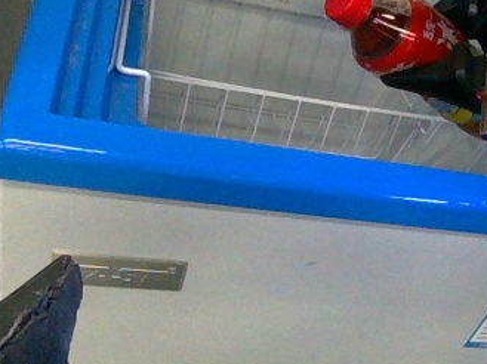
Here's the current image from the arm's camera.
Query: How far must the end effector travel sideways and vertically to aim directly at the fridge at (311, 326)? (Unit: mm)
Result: In its own frame, the gripper should go toward the fridge at (311, 326) by 26 millimeters right and 207 millimeters down.
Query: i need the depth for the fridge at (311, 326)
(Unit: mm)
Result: The distance between the camera and the fridge at (311, 326) comes out to 369 millimeters.
